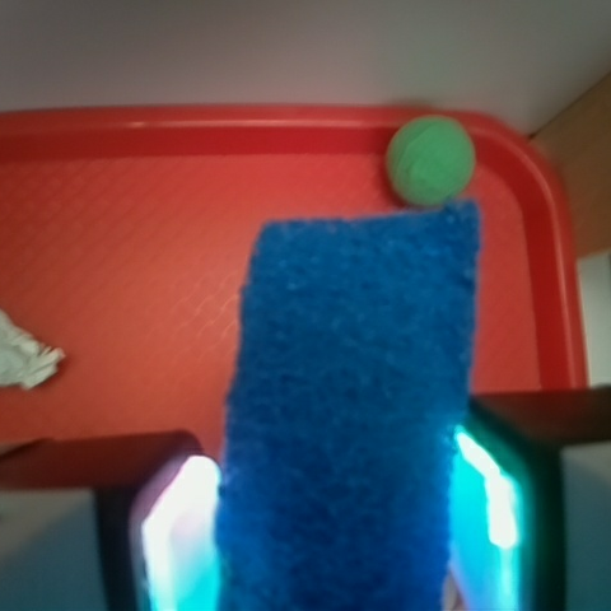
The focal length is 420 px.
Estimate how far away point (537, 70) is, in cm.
17.8
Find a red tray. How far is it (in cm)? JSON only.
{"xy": [106, 223], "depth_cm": 19.4}
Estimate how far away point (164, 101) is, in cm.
19.1
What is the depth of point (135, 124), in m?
0.19
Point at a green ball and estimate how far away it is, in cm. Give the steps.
Location: (430, 153)
Edges: (387, 161), (475, 161)
Apparent span = 475 - 387 = 88 px
Physical span ≈ 4.0 cm
Depth = focal length × physical span / apparent span = 420 × 4.0 / 88 = 19.1 cm
